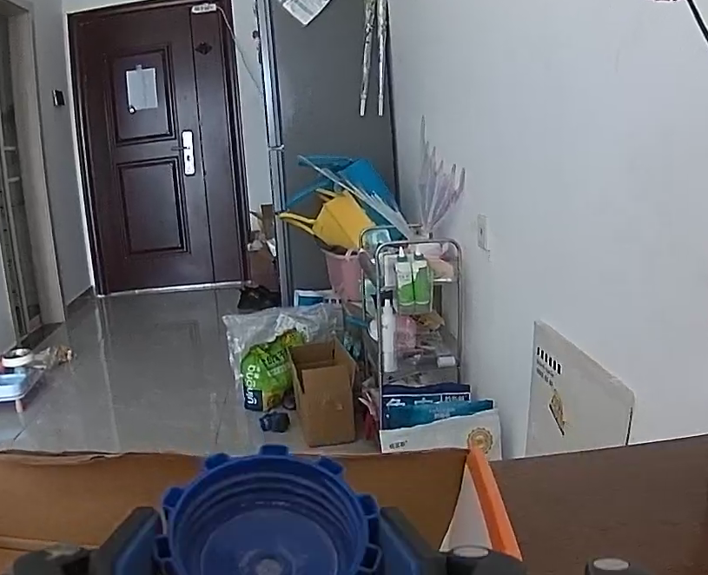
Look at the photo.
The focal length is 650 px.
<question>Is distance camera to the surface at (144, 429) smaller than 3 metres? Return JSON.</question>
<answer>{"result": true}</answer>
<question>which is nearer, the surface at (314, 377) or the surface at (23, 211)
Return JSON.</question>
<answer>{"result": "surface at (314, 377)"}</answer>
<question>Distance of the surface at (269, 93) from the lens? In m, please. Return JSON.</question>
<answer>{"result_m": 2.74}</answer>
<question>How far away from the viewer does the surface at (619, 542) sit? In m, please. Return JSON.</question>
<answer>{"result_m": 0.33}</answer>
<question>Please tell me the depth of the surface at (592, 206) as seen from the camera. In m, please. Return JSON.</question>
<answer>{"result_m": 1.06}</answer>
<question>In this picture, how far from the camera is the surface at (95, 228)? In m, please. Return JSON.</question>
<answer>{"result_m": 4.40}</answer>
